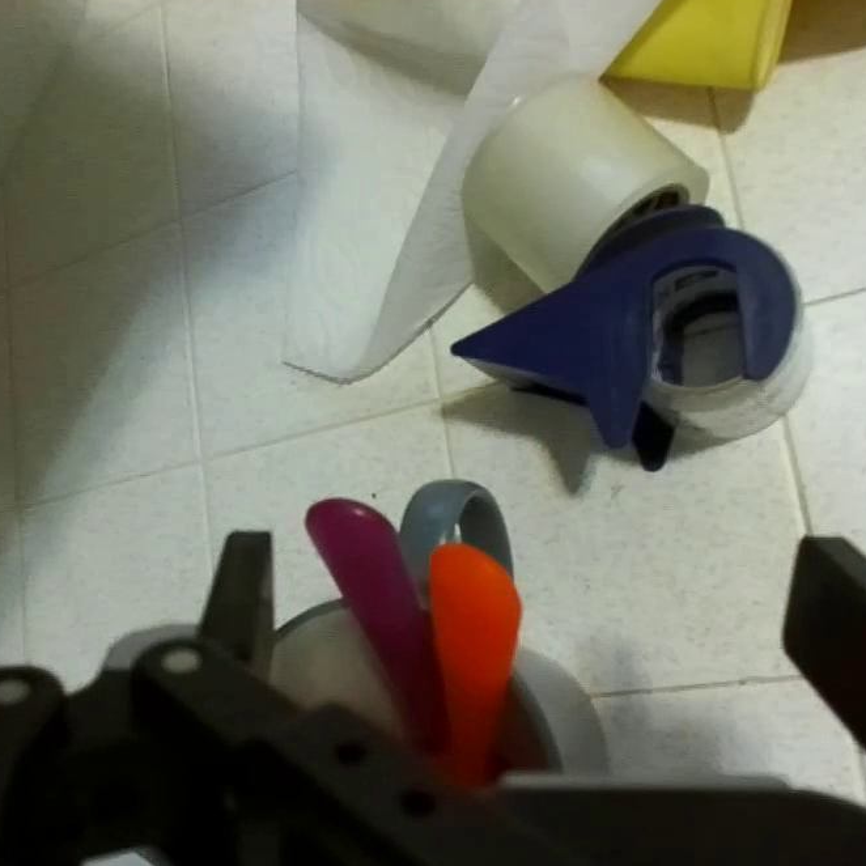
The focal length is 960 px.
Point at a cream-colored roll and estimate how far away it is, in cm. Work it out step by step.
Position in the image: (574, 170)
Endpoints: (509, 255), (642, 118)
Span in the image = √((642 − 509)² + (255 − 118)²) = 191 px
Real span ≈ 5.4 cm
Distance from the camera = focal length × real span ÷ span in the image = 960 × 5.4 ÷ 191 = 27.1 cm
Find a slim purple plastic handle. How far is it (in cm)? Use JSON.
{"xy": [353, 534], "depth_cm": 19.7}
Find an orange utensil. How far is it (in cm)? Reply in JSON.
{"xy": [475, 595], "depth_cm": 18.3}
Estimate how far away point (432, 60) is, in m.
0.34
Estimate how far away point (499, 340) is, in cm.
27.8
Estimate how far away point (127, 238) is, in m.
0.43
